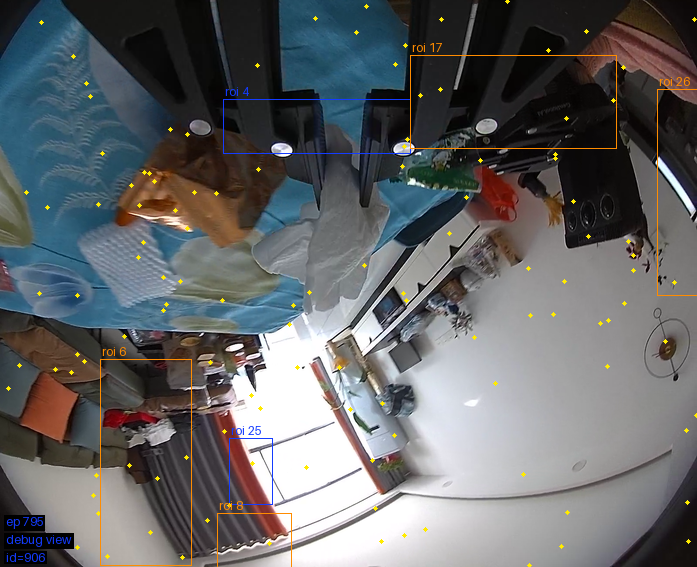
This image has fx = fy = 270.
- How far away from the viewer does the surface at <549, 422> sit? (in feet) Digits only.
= 4.7
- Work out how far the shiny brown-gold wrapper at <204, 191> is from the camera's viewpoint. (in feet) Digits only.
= 0.5
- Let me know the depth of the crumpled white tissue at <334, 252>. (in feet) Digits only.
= 0.4
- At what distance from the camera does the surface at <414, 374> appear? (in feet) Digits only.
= 9.2
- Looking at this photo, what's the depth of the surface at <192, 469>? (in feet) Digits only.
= 7.2
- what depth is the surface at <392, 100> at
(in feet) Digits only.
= 0.2
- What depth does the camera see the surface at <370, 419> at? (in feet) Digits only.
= 10.0
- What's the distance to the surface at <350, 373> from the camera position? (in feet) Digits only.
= 10.7
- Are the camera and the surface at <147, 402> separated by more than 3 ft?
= yes
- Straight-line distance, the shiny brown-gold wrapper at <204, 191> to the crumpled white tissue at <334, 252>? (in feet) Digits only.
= 0.3
